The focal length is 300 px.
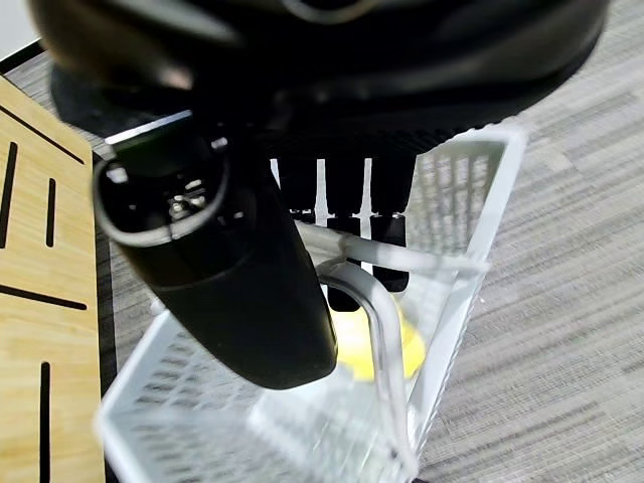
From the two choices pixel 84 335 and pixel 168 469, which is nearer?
pixel 168 469

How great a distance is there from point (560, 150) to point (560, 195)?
4.95 inches

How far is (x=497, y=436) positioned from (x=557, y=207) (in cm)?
46.9

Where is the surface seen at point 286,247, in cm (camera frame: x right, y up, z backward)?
(-0.8, 0.1, -6.9)

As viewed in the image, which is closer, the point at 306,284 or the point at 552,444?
the point at 306,284

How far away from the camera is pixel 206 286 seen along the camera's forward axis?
63 mm

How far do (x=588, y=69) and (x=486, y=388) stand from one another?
842 mm

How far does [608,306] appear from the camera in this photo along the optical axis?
1.783ft

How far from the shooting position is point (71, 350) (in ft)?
1.99

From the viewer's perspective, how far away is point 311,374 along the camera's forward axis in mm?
92

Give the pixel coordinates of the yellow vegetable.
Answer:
[413, 348]

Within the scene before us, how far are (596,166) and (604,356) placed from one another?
1.339 ft

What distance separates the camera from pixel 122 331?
75.2 centimetres

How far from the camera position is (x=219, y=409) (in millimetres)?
323

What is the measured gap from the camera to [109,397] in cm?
30.1

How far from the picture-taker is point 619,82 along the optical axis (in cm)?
73.0

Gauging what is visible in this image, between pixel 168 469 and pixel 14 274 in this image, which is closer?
pixel 168 469

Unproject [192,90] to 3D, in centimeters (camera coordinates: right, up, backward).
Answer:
(-2.1, 2.6, -4.9)
